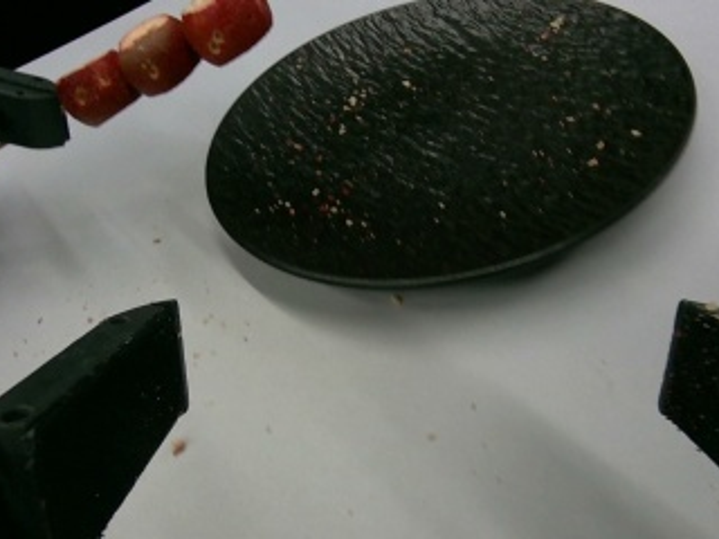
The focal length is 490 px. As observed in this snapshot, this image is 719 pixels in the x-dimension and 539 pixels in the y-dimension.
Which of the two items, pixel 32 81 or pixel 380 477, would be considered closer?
pixel 380 477

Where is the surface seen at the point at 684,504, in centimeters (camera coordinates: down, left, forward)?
(5.9, -8.2, 11.9)

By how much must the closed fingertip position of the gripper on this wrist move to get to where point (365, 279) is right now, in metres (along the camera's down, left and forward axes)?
(-0.005, 0.011, 0.049)

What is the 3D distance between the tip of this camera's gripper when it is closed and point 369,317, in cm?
6.9

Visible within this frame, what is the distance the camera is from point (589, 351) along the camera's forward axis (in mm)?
150

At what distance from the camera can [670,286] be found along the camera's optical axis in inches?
6.18

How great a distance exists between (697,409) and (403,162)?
161 mm

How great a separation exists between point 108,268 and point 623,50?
0.839ft

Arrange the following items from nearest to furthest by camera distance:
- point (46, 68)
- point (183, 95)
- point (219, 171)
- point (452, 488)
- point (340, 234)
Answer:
1. point (452, 488)
2. point (340, 234)
3. point (219, 171)
4. point (183, 95)
5. point (46, 68)

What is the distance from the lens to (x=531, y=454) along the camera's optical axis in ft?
0.446

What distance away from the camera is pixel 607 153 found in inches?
6.99

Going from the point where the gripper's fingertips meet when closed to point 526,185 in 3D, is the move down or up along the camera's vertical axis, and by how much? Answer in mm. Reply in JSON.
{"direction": "up", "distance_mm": 41}

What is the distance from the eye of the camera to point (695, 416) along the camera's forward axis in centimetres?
7.8

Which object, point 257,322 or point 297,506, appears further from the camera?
point 257,322

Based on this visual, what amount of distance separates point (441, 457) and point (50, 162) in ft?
1.018

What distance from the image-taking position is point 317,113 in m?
0.256

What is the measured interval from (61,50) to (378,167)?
39.7cm

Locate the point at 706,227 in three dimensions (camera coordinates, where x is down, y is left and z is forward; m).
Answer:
(-0.015, -0.123, 0.167)

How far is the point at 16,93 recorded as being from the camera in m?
0.190

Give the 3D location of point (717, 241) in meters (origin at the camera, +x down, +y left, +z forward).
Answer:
(-0.010, -0.124, 0.163)

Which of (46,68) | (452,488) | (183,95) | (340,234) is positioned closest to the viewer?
(452,488)

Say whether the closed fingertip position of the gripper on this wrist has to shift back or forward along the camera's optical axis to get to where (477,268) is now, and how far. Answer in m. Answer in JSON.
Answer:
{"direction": "forward", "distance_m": 0.040}

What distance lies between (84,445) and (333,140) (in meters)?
0.198

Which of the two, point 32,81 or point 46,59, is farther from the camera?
point 46,59

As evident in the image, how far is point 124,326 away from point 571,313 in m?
0.136

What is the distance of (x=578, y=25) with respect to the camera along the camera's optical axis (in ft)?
0.759

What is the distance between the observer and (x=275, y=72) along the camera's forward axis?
27.2 centimetres
